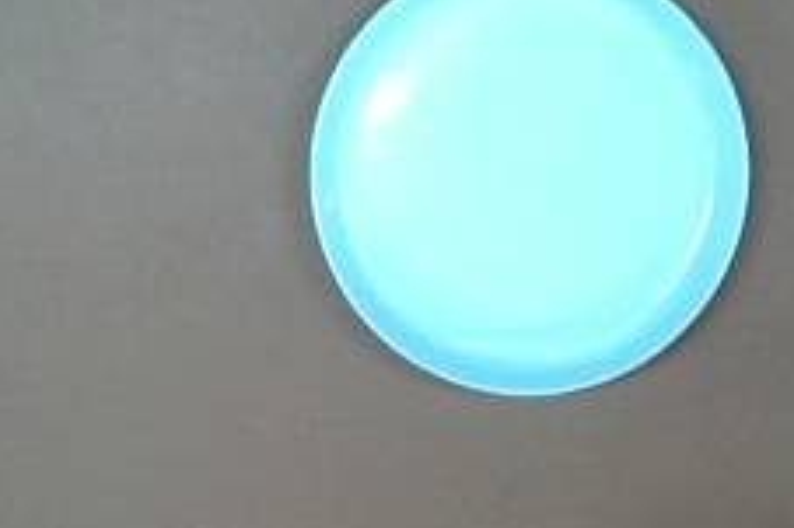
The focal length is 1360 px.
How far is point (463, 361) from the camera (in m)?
0.60
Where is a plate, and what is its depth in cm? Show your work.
Pixel: (533, 127)
Endpoints: (313, 171), (746, 171)
Span in pixels = 746 - 313 = 433 px
Real span ≈ 18.4 cm
Distance = focal length × real span / span in pixels = 1360 × 18.4 / 433 = 57.8 cm
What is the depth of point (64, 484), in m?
0.63
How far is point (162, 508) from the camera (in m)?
0.63
